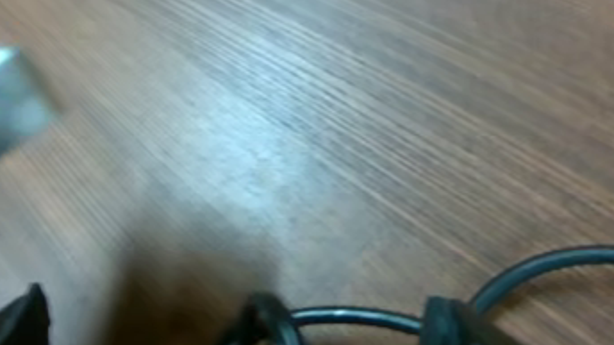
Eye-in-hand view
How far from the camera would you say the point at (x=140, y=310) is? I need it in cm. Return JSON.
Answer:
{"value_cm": 22.5}
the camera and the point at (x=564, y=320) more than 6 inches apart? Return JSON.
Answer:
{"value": true}
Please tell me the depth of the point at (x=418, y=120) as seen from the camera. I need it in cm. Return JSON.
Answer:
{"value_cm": 22.2}
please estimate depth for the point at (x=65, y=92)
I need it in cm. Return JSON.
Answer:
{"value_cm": 27.3}
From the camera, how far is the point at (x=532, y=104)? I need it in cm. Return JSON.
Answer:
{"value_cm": 21.3}
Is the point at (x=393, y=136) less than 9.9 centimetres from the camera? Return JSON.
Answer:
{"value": false}
